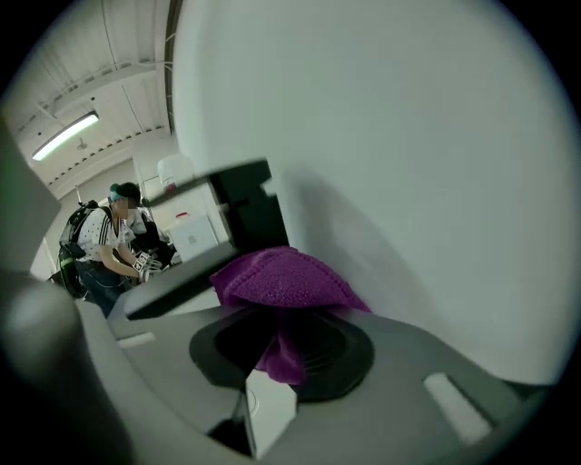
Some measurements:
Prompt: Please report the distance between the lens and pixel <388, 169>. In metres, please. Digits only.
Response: 0.069

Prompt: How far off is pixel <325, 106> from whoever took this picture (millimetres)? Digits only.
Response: 77

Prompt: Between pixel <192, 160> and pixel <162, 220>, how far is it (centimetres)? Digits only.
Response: 48.1

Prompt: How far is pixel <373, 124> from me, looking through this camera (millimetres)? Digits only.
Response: 62

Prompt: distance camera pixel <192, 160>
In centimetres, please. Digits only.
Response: 75.0

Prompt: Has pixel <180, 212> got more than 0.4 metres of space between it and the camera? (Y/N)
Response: Y

